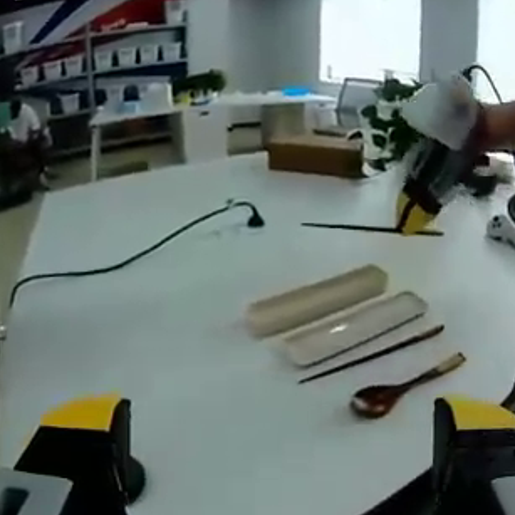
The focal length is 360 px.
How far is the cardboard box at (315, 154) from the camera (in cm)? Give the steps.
Actual size ≈ 32.2 cm
Endpoints: (267, 149), (362, 159)
Size in the image = √((362 - 267)² + (159 - 149)²) = 96 px
Distance from the camera = focal length · actual size / size in the image = 360 · 32.2 / 96 = 120.8 cm
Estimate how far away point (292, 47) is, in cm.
524.9
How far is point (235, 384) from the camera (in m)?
0.40
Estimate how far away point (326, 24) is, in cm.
439.1
